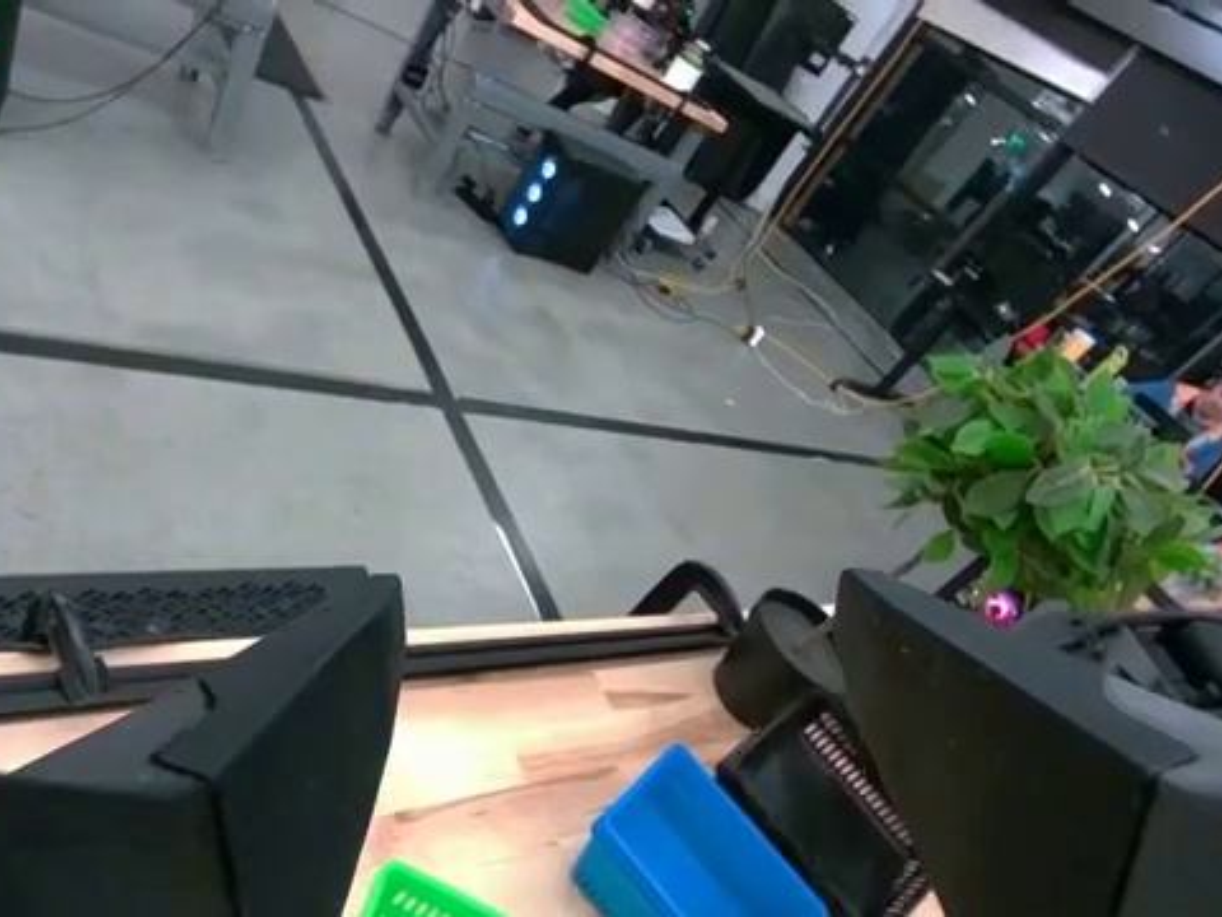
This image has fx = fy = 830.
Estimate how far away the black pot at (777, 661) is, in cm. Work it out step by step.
True size ≈ 8.9 cm
Edges: (753, 610), (793, 704)
Apparent size = √((793 - 753)² + (704 - 610)²) = 102 px
Depth = focal length · true size / apparent size = 830 · 8.9 / 102 = 72.4 cm
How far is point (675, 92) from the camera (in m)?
3.202
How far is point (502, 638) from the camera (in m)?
0.680
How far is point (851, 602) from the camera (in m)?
0.103
